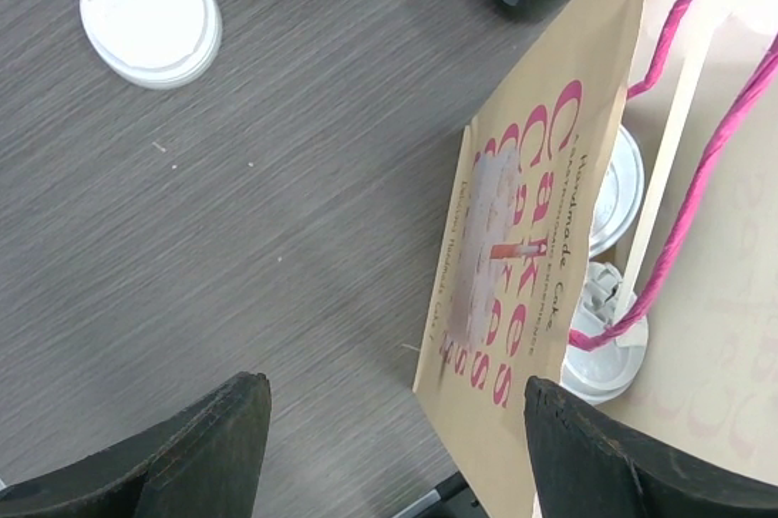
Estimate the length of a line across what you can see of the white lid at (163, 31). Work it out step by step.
True size: about 8.8 cm
Edge pixels: (86, 31), (221, 31)
Size in the image = 221 - 86 = 135 px
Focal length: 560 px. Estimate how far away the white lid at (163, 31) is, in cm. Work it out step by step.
Depth = focal length * true size / size in the image = 560 * 8.8 / 135 = 36.5 cm
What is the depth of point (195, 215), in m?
0.415
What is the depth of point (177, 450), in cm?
9.2
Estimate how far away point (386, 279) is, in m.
0.430
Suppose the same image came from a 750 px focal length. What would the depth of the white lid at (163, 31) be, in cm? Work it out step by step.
Depth = focal length * true size / size in the image = 750 * 8.8 / 135 = 48.9 cm
